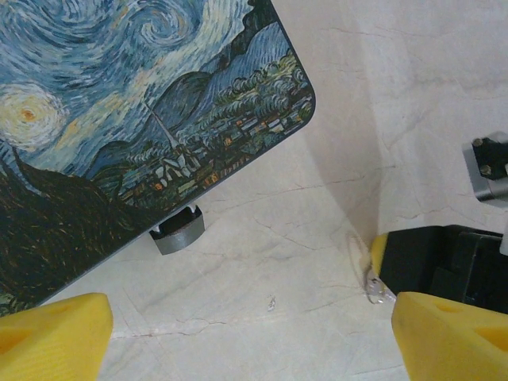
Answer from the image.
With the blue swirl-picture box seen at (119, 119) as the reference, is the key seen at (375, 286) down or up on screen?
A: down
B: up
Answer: A
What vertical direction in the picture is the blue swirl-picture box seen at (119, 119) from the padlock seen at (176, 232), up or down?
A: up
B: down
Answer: A
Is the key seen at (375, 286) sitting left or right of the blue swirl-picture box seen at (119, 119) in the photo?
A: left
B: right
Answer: B
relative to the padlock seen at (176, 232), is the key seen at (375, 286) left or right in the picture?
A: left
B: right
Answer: B
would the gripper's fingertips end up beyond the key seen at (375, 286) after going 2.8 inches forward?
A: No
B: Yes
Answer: A
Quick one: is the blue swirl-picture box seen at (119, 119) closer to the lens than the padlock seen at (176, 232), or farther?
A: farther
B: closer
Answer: B
